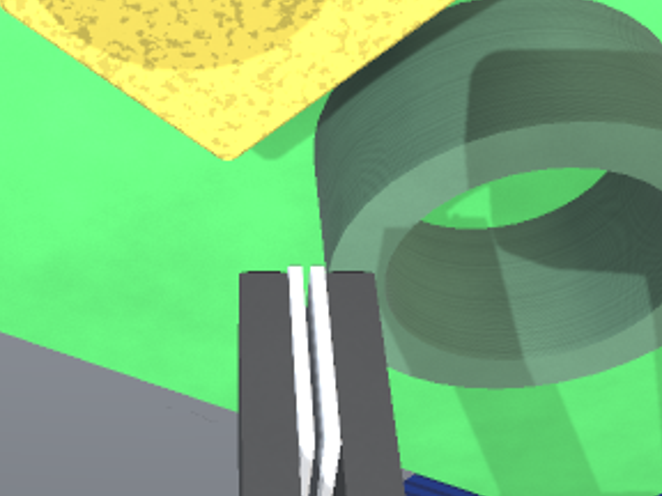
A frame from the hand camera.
Find the distance between the spot at pixel (5, 242) and the camera. [centimeters] Just the number.
Answer: 30.3
How far is the spot at pixel (594, 74) located from the spot at pixel (63, 129), in centimeters? Just the number.
Answer: 14.2
Give the depth of the spot at pixel (322, 214) relative to the camera. [centimeters] Just the number.
Answer: 26.1
How much extra depth does the spot at pixel (63, 129) have over the spot at pixel (106, 72), in centimeters? Just the number.
Answer: 6.2
What is the Euclidean distance between the spot at pixel (5, 242) and the spot at pixel (322, 214), in centimeters? Just the number.
Answer: 10.9
What depth would a depth sensor at the camera report for the spot at pixel (594, 74), in centimeters? Just the number.
Answer: 22.8
